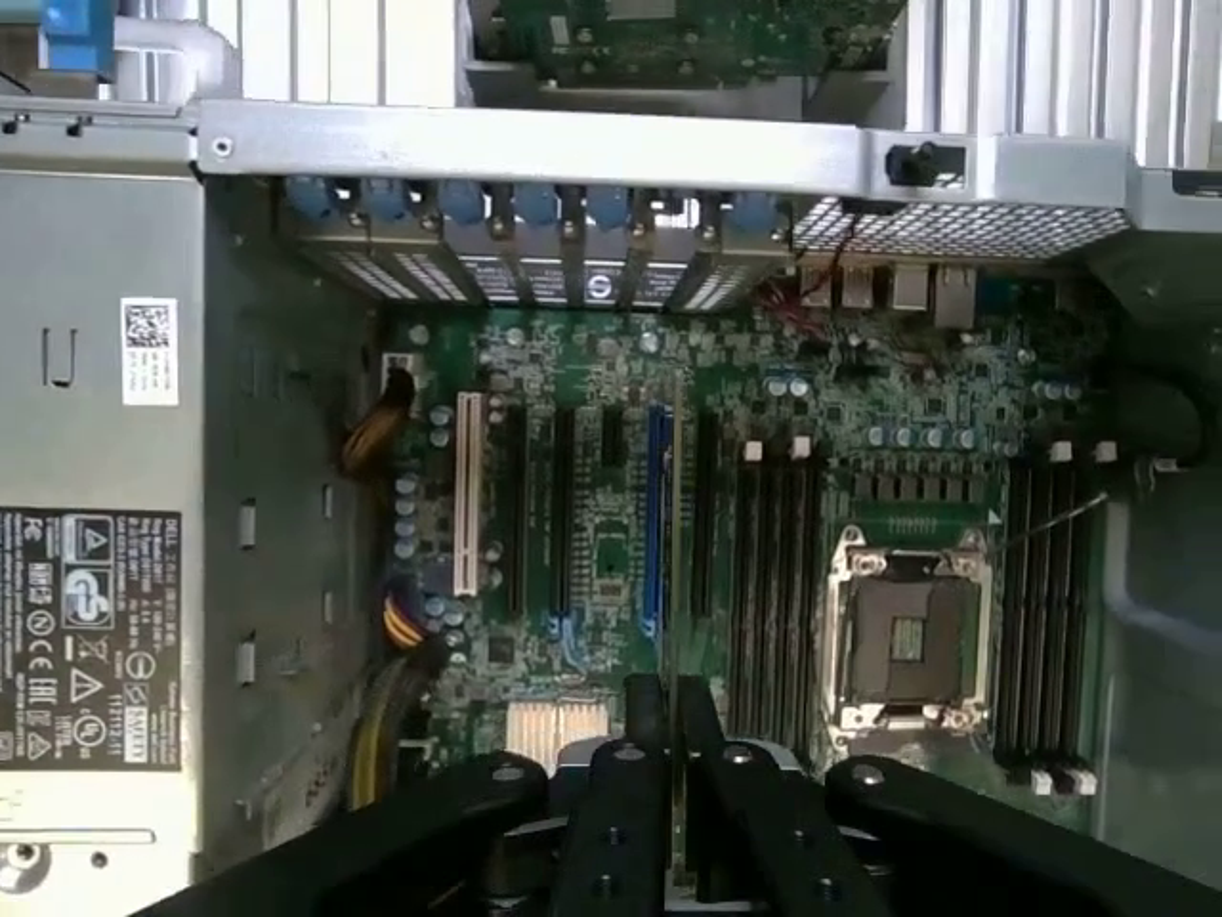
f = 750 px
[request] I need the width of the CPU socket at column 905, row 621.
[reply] About 8 centimetres, judging by the image.
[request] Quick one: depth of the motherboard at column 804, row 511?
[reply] Close to 33 centimetres.
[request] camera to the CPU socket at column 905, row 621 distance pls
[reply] It's 34 centimetres away.
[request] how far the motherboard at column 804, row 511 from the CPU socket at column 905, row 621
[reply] approx 7 centimetres
